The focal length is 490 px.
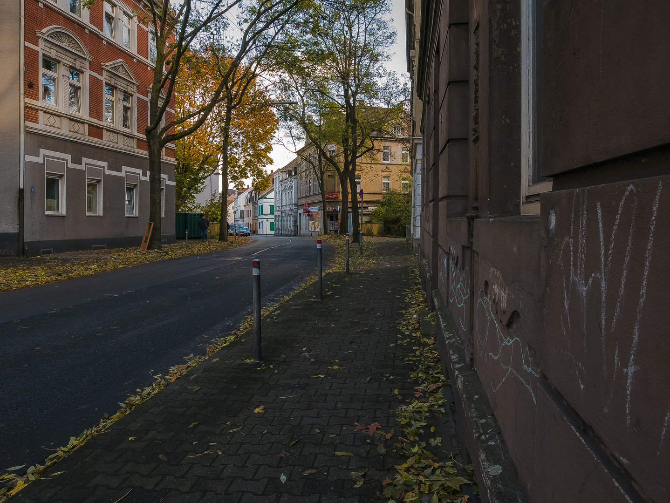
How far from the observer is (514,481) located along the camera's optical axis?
2109 millimetres

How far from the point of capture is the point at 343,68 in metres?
29.6

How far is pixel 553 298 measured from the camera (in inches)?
59.9

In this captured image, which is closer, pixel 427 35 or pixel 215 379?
pixel 215 379

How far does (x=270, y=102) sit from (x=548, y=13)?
26215 millimetres

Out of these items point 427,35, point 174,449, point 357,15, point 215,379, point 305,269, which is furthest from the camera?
point 357,15

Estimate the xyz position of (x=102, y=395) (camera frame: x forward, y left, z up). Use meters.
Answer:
(4.46, 2.13, -1.32)

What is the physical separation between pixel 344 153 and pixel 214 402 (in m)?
31.4

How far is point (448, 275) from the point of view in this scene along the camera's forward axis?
18.0 ft

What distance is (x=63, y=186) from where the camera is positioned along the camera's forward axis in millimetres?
19594

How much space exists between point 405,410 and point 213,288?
25.2 ft

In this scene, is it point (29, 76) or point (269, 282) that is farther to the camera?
point (29, 76)

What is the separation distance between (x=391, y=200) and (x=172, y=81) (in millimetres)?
29804

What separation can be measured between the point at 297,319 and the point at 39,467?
4580 mm

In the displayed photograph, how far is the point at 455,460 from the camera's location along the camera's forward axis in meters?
3.05

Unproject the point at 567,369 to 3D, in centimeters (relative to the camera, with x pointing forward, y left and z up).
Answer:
(138, -66, -33)

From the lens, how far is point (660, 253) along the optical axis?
89 cm

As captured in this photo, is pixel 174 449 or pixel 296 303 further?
pixel 296 303

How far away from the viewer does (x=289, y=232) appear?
79750 millimetres

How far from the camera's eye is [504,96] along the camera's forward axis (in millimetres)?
3176

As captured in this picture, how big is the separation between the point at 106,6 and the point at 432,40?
67.7 ft

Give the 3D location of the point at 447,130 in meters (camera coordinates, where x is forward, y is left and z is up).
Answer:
(4.98, -1.15, 1.24)

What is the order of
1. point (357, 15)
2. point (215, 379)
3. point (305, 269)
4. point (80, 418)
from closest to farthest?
point (80, 418), point (215, 379), point (305, 269), point (357, 15)
